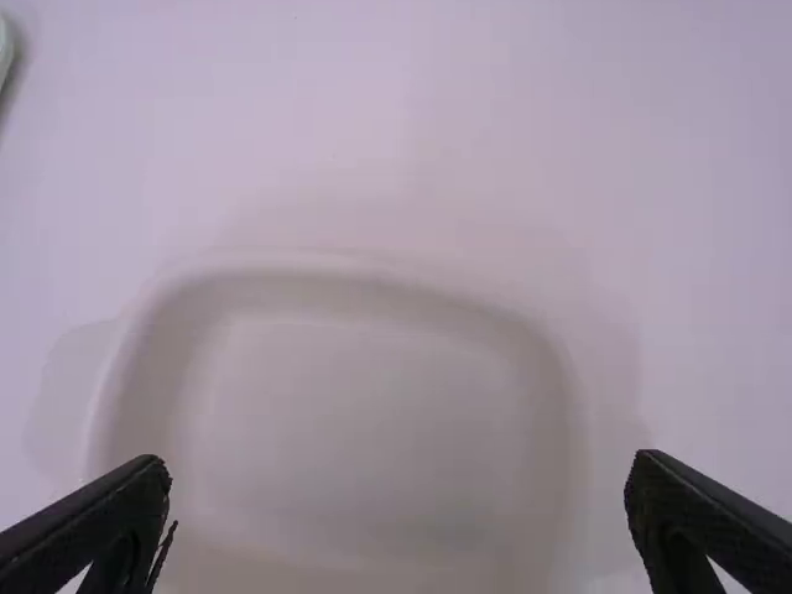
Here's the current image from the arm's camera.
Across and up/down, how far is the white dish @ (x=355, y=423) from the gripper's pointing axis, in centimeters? left: 2.0 cm and down: 7.2 cm
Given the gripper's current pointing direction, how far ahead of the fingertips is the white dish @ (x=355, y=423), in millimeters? roughly 103 mm
